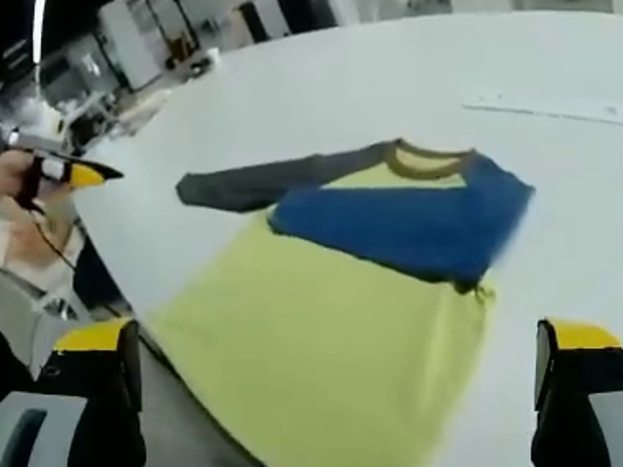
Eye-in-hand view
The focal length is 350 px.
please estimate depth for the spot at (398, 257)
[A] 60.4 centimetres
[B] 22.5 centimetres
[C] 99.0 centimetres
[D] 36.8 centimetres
D

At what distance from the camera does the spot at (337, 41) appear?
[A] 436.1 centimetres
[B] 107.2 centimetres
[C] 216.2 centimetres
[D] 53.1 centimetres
B

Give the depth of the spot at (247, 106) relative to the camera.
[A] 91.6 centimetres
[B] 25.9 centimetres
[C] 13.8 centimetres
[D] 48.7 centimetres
A

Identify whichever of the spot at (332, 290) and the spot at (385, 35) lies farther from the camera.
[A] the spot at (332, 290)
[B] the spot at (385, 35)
B

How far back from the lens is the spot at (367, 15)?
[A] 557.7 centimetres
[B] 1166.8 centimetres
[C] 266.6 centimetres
C

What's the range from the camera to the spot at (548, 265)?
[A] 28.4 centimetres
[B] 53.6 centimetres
A

